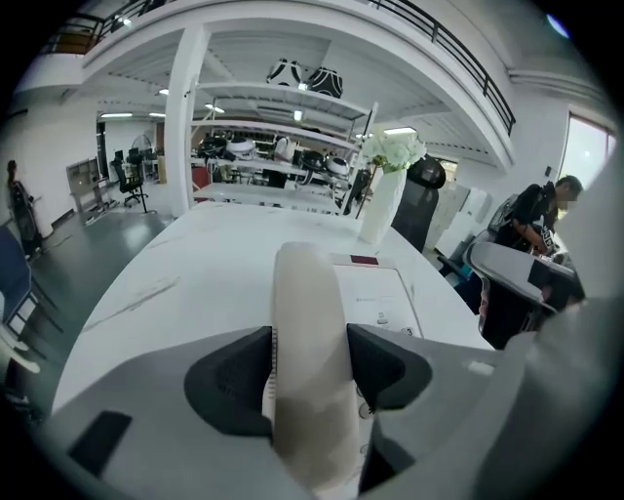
Operator: Which would the camera see as farther away: the surface at (429,141) or the surface at (178,192)?
Robot: That's the surface at (429,141).
Operator: I want to know how far the surface at (376,204) is from the camera.
Robot: The camera is 0.327 meters from the surface at (376,204).
Operator: What is the distance between the camera and the surface at (270,314)?
Robot: The surface at (270,314) sits about 0.172 meters away.
Operator: What distance is the surface at (318,161) from the camera at?
Robot: Maybe 1.488 meters.
